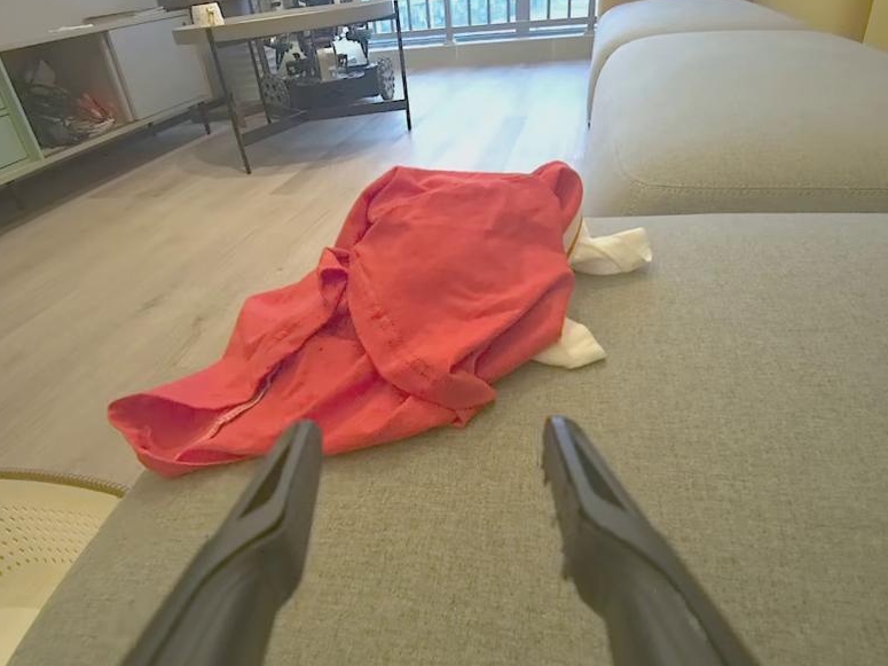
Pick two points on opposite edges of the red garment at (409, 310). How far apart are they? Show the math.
Physical size ≈ 25.3 cm
Edges: (233, 460), (573, 172)
Size in pixels = √((573 − 233)² + (460 − 172)²) = 446 px
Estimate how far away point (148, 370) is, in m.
1.02
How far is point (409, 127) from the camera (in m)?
2.15
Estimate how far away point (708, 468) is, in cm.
22.3
